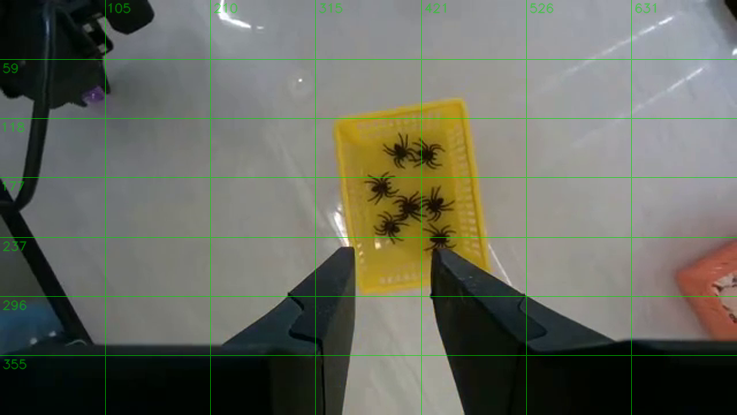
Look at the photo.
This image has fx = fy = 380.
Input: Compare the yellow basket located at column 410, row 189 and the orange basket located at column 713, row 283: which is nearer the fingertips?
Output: The yellow basket
